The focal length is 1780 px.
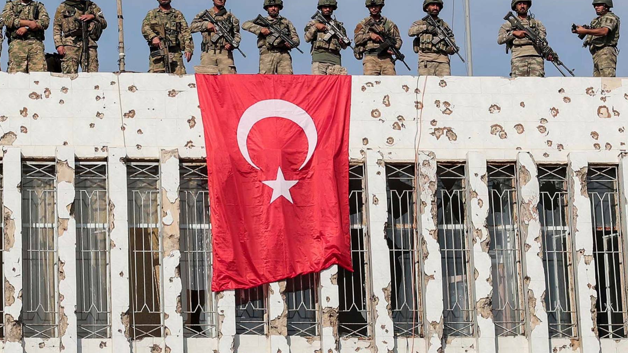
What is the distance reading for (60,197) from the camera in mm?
26732

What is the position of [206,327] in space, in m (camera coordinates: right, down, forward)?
(-1.63, 2.29, 26.96)

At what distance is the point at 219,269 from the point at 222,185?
4.25 feet

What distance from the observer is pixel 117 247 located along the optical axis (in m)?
26.8

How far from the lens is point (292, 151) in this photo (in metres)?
27.6

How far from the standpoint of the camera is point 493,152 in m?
28.1

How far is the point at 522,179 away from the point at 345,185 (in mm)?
2805

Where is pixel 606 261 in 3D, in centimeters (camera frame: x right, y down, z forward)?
(457, 133, 2814)

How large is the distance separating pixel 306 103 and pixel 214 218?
2.39 m

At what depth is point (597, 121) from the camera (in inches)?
1126

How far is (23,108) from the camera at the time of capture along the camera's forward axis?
27.1 meters

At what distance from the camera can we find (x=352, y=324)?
2742 cm

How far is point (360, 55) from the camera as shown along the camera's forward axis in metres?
29.4

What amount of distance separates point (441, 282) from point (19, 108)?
23.1 feet

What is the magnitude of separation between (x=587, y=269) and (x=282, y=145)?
509 centimetres

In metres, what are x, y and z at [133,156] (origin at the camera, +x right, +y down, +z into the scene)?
(-2.77, -0.30, 27.24)

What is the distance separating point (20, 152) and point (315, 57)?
5248mm

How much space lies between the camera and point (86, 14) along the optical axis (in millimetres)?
28609
